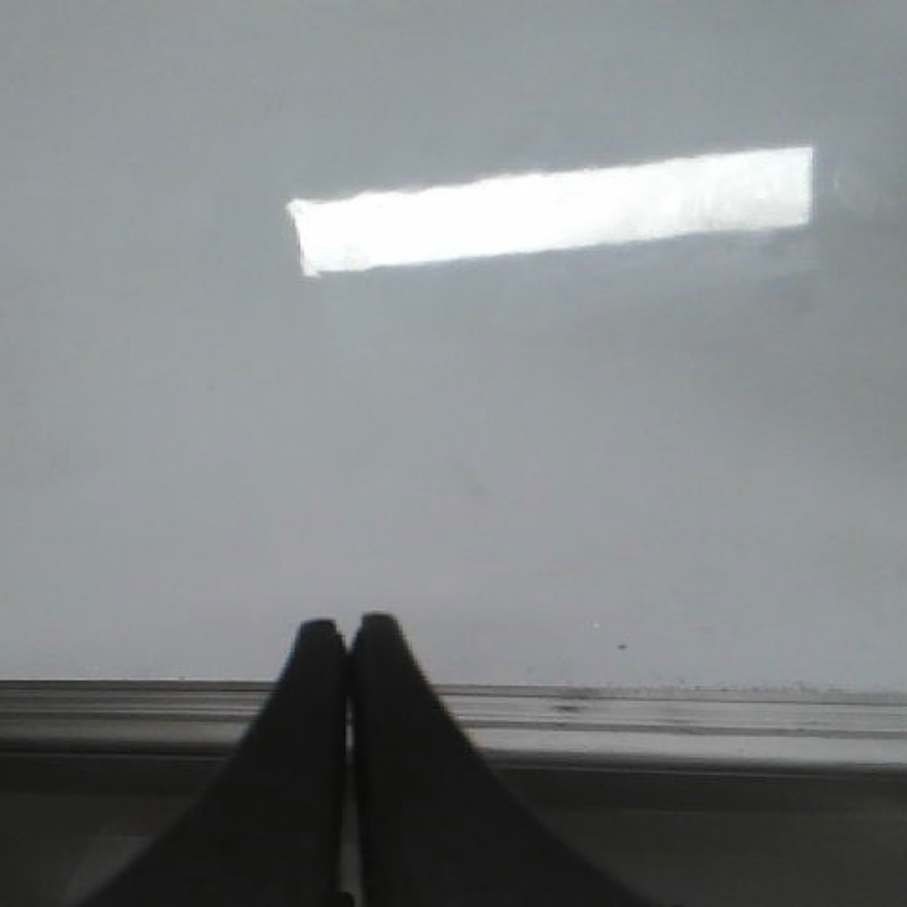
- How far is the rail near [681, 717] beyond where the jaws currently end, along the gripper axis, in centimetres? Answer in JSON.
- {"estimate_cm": 10.7}
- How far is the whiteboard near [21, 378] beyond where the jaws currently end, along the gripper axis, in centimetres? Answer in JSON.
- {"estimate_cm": 19.8}
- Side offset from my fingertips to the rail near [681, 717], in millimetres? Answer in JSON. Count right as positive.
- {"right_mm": 90}
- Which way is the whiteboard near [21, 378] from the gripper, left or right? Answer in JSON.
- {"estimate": "left"}
